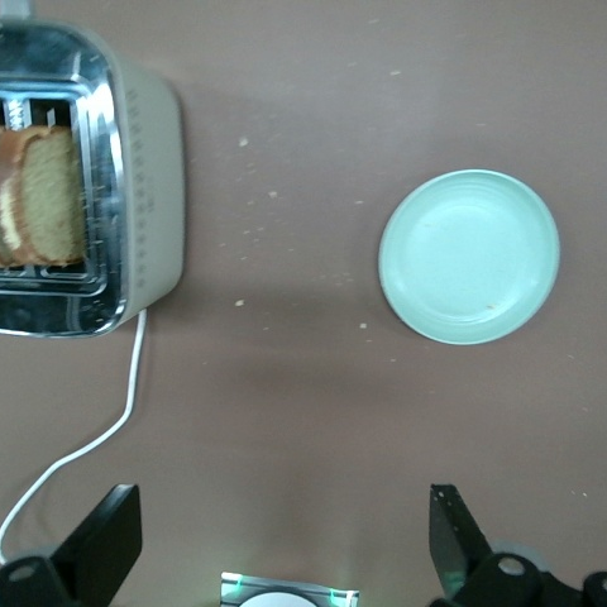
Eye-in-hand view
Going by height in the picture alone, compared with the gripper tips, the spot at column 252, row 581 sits lower.
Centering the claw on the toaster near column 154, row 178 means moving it 14 centimetres left and 16 centimetres up.
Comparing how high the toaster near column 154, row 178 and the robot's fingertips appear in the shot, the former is higher.
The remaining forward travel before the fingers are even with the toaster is 30 centimetres.
